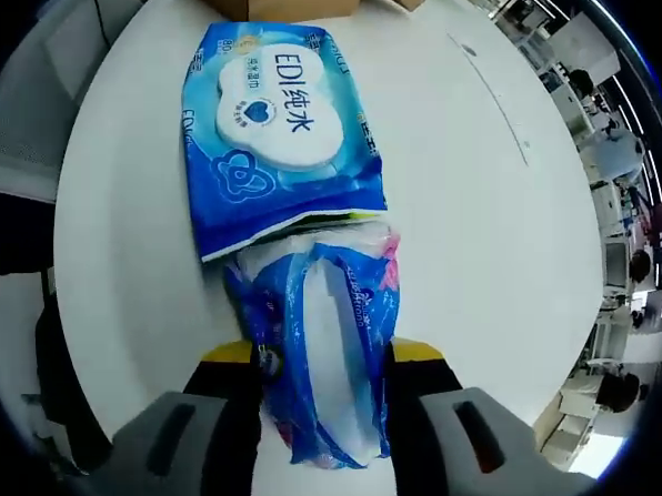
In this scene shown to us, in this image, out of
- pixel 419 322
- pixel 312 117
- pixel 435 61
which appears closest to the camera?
pixel 312 117

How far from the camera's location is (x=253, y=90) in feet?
0.368

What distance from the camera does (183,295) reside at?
0.126m

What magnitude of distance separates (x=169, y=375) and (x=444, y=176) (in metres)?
0.270

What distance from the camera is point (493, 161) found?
0.210m

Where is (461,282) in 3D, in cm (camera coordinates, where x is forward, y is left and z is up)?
(17.6, -11.1, -3.0)

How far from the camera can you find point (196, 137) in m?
0.096

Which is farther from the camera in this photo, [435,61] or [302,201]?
[435,61]

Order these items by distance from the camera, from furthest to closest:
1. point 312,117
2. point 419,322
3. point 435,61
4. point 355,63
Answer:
point 435,61 → point 355,63 → point 419,322 → point 312,117

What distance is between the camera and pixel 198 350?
0.124m

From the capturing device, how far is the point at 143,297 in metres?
0.118

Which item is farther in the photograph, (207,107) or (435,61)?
(435,61)

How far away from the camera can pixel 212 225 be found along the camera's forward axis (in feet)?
0.318

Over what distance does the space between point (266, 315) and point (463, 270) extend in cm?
16.5

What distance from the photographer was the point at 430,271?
0.555 ft

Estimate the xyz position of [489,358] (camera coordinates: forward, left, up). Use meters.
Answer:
(0.178, -0.161, -0.114)

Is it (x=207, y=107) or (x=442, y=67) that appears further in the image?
(x=442, y=67)

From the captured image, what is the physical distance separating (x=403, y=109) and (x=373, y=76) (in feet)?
0.157

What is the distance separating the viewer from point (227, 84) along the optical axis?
108 millimetres

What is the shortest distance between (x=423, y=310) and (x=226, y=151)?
0.553 feet

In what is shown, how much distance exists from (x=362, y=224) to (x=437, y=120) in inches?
6.65

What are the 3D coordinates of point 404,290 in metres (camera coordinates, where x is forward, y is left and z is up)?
(0.162, -0.053, -0.031)

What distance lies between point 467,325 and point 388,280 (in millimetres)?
130
